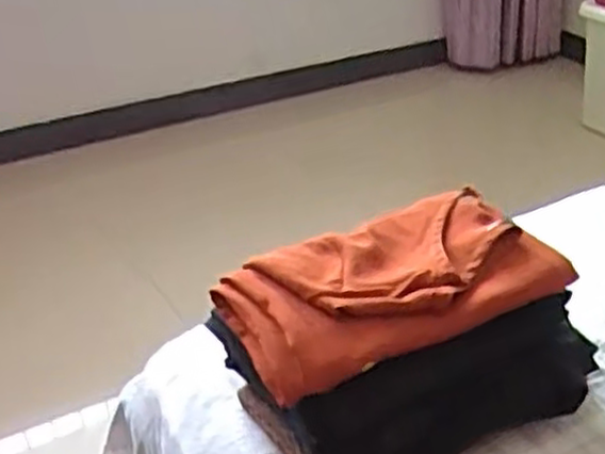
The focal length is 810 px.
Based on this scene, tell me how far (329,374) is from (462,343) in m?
0.111

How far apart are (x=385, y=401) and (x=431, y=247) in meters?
0.160

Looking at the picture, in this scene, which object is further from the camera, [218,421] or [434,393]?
[218,421]

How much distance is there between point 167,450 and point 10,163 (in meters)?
2.086

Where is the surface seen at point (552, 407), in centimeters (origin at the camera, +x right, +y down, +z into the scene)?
(20.4, 14.8, 63.7)

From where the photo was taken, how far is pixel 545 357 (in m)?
0.634

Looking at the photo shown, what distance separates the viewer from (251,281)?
0.653 meters

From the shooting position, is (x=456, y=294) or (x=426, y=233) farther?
(x=426, y=233)

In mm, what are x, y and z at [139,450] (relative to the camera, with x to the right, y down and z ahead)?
(-167, 230, 837)

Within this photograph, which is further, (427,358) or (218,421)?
(218,421)

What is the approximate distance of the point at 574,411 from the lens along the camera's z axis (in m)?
0.655

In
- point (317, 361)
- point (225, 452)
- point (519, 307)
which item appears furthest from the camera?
point (225, 452)

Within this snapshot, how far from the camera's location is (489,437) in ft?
2.183

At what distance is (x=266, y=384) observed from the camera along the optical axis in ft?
1.912

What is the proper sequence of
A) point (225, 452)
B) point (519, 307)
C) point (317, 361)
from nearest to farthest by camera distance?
point (317, 361), point (519, 307), point (225, 452)

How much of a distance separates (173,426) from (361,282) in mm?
266

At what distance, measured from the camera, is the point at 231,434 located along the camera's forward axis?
0.722 m

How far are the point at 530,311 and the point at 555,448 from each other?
117 millimetres

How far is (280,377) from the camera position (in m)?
0.580

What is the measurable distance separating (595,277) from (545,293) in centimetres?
22.0

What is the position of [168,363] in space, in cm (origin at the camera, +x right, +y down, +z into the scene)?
(-13.6, 14.1, 84.0)

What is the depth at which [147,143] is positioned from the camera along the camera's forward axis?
2711 millimetres

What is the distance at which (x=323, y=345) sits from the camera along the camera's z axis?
58.8 centimetres
